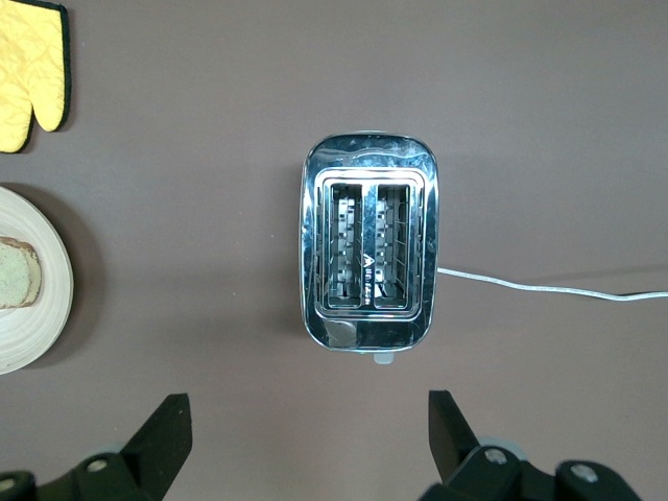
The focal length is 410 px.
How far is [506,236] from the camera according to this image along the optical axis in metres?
0.627

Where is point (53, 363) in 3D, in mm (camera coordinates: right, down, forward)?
(-471, 186, 665)

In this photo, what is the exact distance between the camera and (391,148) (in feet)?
1.444

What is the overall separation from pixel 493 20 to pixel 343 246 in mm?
418

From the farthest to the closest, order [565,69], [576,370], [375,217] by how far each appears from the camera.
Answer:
[576,370], [565,69], [375,217]

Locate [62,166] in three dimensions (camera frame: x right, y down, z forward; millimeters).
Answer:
(-433, -135, 631)

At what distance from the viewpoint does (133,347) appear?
65.9 centimetres

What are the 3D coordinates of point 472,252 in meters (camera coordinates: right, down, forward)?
(0.212, 0.000, 0.630)

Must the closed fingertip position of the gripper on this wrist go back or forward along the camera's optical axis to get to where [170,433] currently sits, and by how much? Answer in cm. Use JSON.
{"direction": "back", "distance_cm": 3.1}

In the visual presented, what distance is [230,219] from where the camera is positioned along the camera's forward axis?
24.95 inches

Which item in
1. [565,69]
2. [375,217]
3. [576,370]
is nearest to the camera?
[375,217]

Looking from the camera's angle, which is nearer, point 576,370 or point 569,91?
point 569,91

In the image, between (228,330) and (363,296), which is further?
(228,330)

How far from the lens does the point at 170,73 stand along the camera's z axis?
613mm

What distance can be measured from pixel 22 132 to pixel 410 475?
0.827 meters

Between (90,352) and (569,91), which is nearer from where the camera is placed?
(569,91)

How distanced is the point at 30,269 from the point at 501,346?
2.471 ft

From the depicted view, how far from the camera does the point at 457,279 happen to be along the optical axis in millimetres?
635

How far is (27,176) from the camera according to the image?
2.081 feet

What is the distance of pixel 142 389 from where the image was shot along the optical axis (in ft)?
2.184

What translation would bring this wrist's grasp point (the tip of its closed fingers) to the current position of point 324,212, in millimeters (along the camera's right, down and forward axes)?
(-3, -104, 291)

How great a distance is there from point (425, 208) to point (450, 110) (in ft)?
0.796

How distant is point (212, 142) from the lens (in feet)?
2.041

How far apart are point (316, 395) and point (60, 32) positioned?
0.684 metres

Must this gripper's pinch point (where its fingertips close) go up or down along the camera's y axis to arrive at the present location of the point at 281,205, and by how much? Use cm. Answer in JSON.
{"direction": "up", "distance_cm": 13.3}

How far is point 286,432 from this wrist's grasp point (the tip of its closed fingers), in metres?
0.563

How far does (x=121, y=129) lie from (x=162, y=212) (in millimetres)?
141
